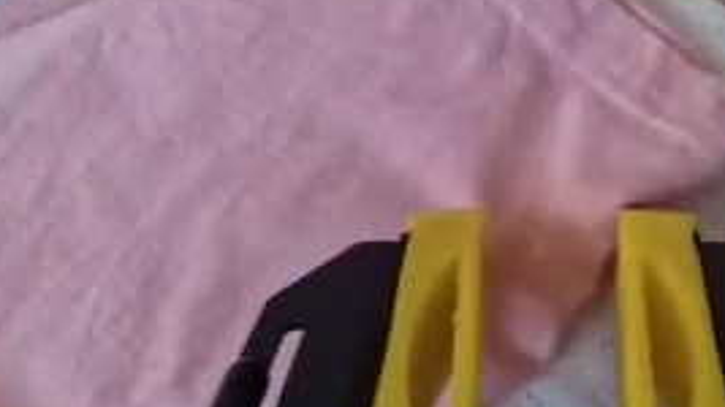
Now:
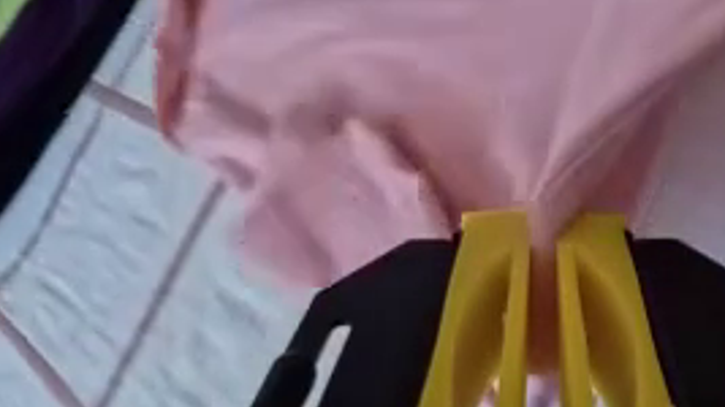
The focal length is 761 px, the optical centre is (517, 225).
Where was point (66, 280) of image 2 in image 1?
out of view
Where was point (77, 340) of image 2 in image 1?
out of view
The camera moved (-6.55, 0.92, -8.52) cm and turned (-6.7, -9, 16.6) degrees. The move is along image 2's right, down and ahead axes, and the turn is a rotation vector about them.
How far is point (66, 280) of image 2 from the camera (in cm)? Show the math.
Match in image 1: out of view, so can't triangulate
Depth by eye ≈ 46.8 cm
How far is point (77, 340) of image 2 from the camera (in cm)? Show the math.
Match in image 1: out of view, so can't triangulate
Depth by eye ≈ 43.9 cm
